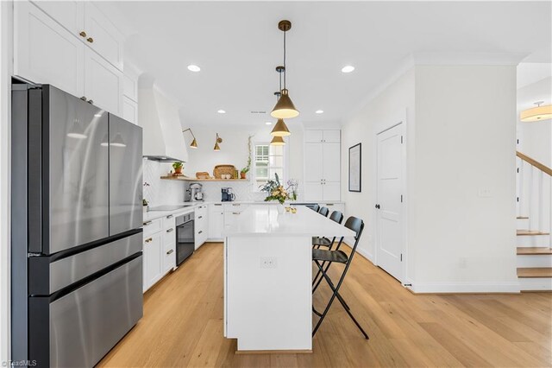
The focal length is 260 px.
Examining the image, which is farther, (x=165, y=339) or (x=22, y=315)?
(x=165, y=339)

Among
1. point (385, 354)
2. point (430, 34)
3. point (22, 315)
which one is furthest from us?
point (430, 34)

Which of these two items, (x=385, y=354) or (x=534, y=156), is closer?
(x=385, y=354)

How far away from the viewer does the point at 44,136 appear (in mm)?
1364

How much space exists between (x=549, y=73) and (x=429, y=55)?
2203mm

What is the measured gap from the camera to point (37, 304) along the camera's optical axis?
137cm

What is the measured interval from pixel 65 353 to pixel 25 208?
0.86 m

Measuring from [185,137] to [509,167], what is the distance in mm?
5823

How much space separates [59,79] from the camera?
165 centimetres

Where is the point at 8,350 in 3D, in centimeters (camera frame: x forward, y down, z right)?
(136, 87, -140)

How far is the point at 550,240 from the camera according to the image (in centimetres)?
334

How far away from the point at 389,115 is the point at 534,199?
2255mm

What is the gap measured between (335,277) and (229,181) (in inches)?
143

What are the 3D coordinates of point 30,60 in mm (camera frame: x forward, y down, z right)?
(1446, -686, -1370)

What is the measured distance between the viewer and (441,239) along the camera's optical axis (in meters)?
2.97

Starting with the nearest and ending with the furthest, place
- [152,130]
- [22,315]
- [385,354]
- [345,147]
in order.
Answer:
[22,315], [385,354], [152,130], [345,147]

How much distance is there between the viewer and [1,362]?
132 centimetres

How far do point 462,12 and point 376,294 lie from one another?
2828mm

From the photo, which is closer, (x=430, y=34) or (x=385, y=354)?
(x=385, y=354)

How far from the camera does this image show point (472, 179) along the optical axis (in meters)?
2.97

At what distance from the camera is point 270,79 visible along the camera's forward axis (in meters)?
3.49

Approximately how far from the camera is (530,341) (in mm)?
2039

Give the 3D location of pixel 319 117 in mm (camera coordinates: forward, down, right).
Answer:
(5480, -1415, 922)
